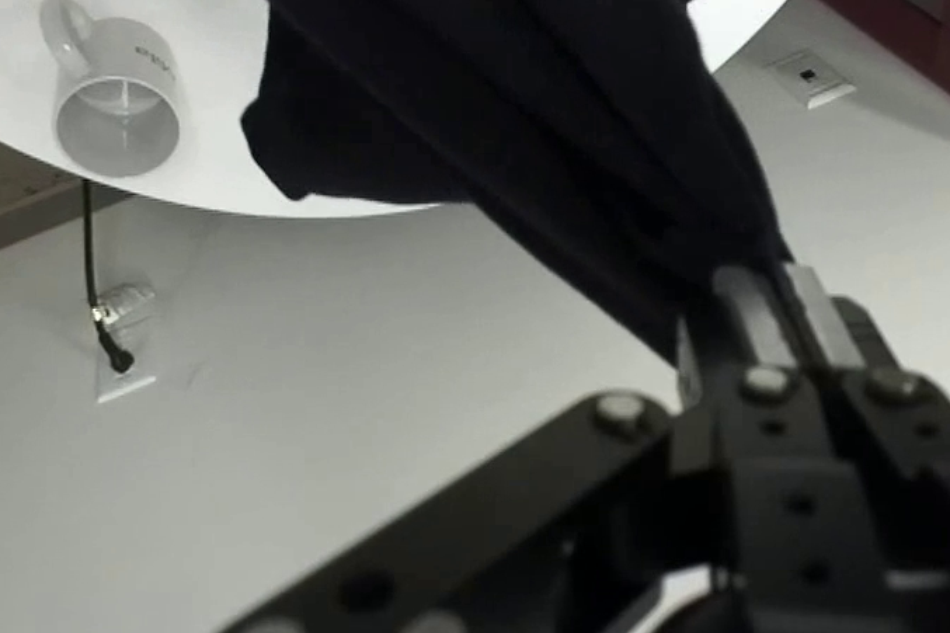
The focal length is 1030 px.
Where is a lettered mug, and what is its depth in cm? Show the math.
Pixel: (132, 69)
Opposite edges: (107, 19), (123, 175)
Size in the image = √((123 - 107)² + (175 - 19)²) = 157 px
Actual size ≈ 10.9 cm
Depth = focal length × actual size / size in the image = 1030 × 10.9 / 157 = 71.5 cm
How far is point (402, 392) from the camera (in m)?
1.043
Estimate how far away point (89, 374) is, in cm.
116.1
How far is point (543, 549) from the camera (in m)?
0.102
